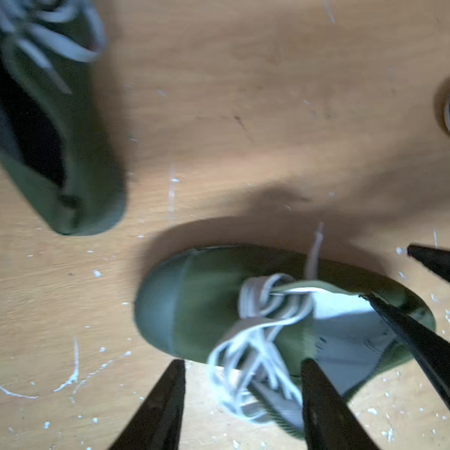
[INFO] side shift to align with the shoe seen at (35,81): Left 13.2 cm.
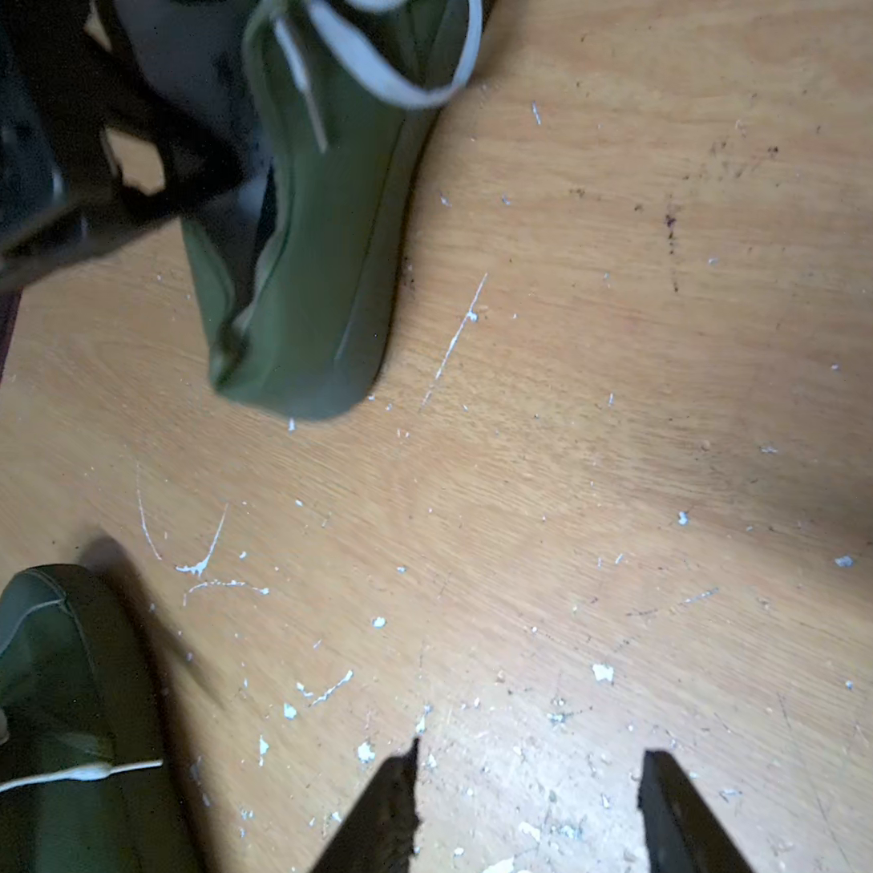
[INFO] side shift to align with the shoe seen at (25,843): Left 21.6 cm.
